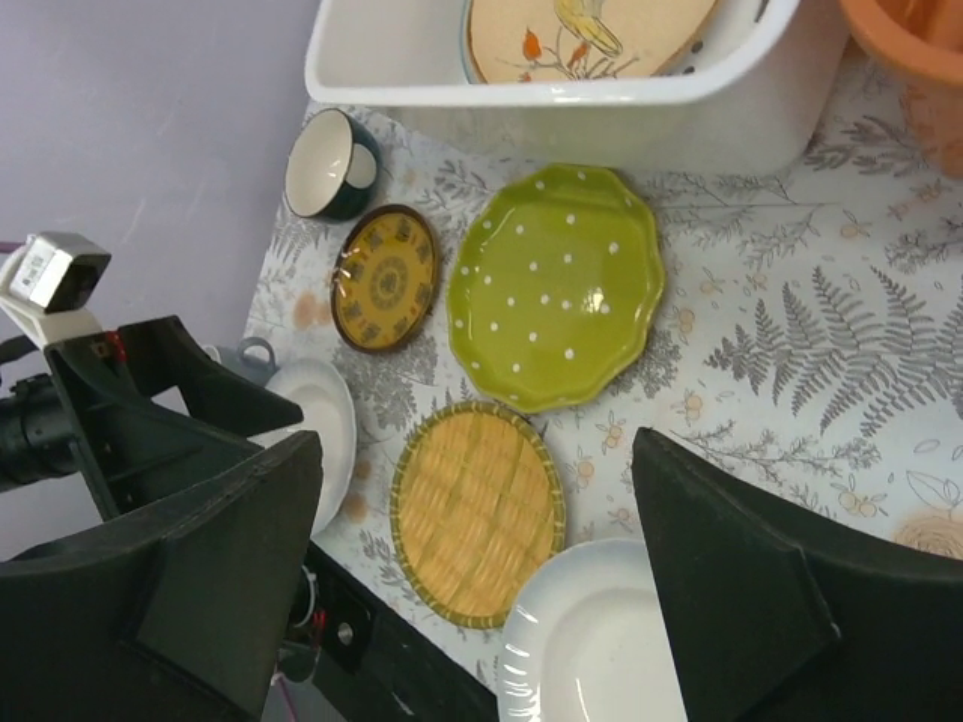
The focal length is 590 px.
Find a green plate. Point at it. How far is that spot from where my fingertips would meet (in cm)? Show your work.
Where the fingertips would meet: pixel (476, 443), depth ≈ 14.9 cm
Green plate: pixel (557, 286), depth ≈ 46.6 cm
Ahead = object depth - fingertip depth = 46.6 - 14.9 = 31.7 cm
Right of the fingertips ≈ 6.1 cm
Down from the fingertips ≈ -8.3 cm
Total distance = √(ahead² + right² + down²) = √(31.7² + 6.1² + (-8.3)²) = 33.3 cm
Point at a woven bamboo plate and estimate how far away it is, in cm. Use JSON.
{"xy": [476, 489], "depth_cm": 49.1}
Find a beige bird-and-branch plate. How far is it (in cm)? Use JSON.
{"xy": [519, 41], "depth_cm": 46.1}
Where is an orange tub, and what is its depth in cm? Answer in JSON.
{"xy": [935, 71], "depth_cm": 19.7}
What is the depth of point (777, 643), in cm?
7.6
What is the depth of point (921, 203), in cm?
33.2
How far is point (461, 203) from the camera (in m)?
0.555
